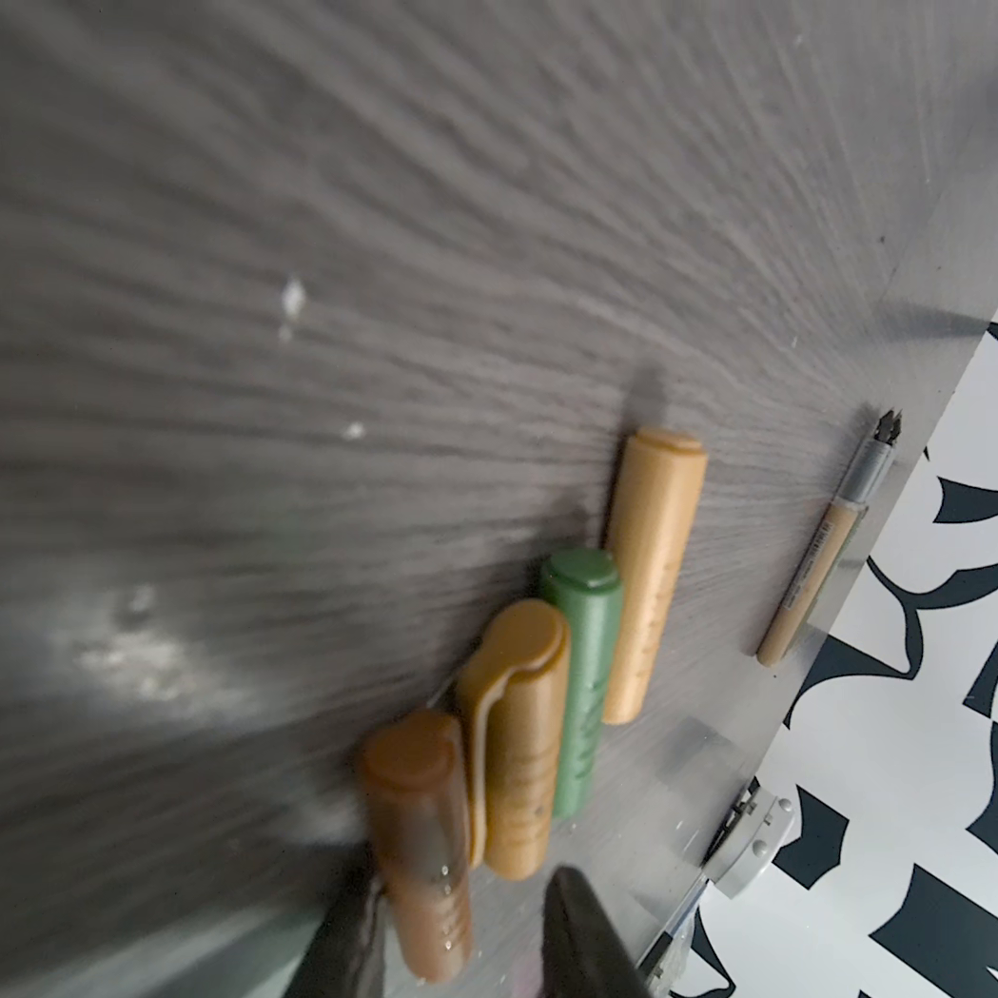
up or down in the picture so the gripper points at the ochre cap located at (517, 740)
A) down
B) up
B)
up or down in the picture so the gripper points at the tan cap located at (650, 574)
A) up
B) down
A)
The gripper needs to line up with the tan cap located at (650, 574); what side-to-side move does that take?
A) right: 3.2 cm
B) left: 3.2 cm
A)
Determine the axial distance between the fingertips and the tan cap located at (650, 574).
A) 2.9 cm
B) 5.0 cm
C) 14.7 cm
D) 8.6 cm
A)
would 2 cm of forward travel leave the gripper short of the ochre cap located at (517, 740)
A) Yes
B) No
B)
Side offset from my fingertips to the ochre cap located at (517, 740)?
Right: 0.9 cm.
